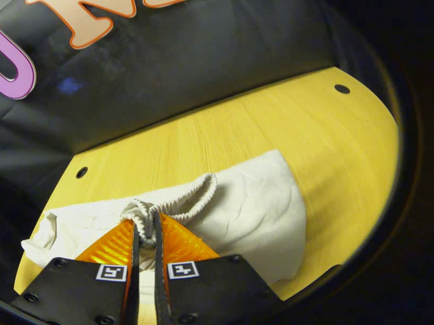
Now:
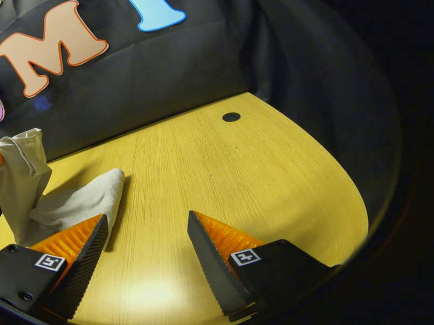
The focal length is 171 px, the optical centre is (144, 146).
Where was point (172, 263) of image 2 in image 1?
out of view
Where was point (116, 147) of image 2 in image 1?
[221, 119]
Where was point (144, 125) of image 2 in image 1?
[246, 92]
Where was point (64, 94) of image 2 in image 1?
[139, 44]
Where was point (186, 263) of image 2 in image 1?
out of view
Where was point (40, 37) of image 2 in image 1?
out of view
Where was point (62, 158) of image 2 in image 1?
[126, 139]
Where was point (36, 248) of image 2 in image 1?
on the gripper
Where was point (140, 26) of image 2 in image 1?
out of view
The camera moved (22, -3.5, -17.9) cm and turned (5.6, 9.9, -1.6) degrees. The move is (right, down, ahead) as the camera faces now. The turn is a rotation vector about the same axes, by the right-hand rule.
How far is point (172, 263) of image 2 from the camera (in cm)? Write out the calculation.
Same point in image 1: out of view, so can't triangulate
Estimated depth: about 19.8 cm
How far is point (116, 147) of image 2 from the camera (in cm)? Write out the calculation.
Same point in image 1: (221, 119)
Lens distortion: too large to triangulate
Estimated depth: about 59.8 cm
